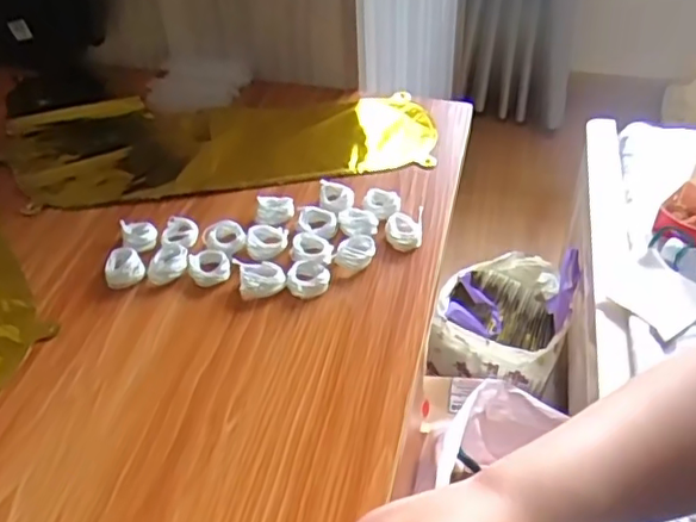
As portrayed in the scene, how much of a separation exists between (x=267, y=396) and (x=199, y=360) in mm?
54

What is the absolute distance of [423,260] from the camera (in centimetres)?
50.6

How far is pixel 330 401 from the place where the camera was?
0.414m

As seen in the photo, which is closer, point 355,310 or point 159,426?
point 159,426

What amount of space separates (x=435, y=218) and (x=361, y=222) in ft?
0.214

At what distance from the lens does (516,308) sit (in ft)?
4.346

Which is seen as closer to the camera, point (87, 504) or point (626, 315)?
point (87, 504)

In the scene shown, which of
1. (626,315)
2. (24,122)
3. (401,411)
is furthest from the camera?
(626,315)

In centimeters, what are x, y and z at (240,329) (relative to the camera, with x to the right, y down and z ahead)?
(-7.1, 4.6, 46.4)

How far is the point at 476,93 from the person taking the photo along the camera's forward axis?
189.9cm

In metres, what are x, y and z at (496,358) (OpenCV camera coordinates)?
(0.247, 0.162, 1.139)

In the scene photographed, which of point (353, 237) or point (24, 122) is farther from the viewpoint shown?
point (24, 122)

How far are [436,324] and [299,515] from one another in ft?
2.835

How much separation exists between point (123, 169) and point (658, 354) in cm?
64.2

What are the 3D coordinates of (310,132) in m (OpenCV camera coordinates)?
(-0.034, -0.117, 0.634)

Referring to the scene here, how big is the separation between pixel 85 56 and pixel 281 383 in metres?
0.460

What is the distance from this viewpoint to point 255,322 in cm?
46.6

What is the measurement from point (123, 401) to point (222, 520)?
10.4 cm

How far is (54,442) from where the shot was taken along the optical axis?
40.4 centimetres

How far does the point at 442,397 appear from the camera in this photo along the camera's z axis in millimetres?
1143

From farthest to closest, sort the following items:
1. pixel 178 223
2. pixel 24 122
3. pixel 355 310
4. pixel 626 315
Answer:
pixel 626 315, pixel 24 122, pixel 178 223, pixel 355 310

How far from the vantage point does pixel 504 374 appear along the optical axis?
1.192 m

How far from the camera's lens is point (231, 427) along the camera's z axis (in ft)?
1.333
